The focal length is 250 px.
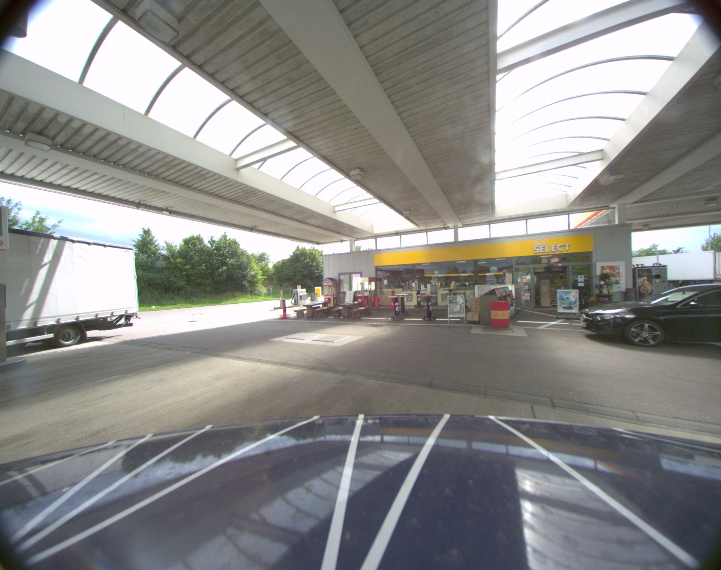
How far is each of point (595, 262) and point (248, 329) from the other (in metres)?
16.6

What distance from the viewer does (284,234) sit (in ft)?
51.6

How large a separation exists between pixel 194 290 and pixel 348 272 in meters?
20.2

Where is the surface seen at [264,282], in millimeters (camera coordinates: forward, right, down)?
(38662, -14917, -791)

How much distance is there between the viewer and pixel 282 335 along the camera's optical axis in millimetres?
9630

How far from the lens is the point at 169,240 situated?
2648cm

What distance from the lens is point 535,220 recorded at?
1340 cm

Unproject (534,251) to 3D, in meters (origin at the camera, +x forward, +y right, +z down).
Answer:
(13.08, 8.91, -1.87)

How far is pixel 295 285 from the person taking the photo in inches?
1641

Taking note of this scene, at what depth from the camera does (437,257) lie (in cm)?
1538

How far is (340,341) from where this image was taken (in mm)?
7945

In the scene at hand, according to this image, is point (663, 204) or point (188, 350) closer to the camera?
point (188, 350)

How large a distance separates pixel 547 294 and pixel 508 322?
23.5 feet

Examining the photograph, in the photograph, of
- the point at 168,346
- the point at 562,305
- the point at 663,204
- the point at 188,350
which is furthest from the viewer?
the point at 663,204

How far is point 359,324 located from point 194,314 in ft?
52.0

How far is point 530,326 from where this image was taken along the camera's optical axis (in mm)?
9673

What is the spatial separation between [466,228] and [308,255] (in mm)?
31282

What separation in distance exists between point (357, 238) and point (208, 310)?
1570 cm

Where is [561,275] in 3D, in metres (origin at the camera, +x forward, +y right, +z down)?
(17.29, 13.64, -0.86)

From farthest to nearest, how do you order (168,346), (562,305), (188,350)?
(562,305) > (168,346) > (188,350)

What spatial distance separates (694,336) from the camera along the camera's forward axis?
552 cm

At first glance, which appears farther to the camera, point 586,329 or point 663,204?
point 663,204

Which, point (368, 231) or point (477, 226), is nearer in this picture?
point (477, 226)
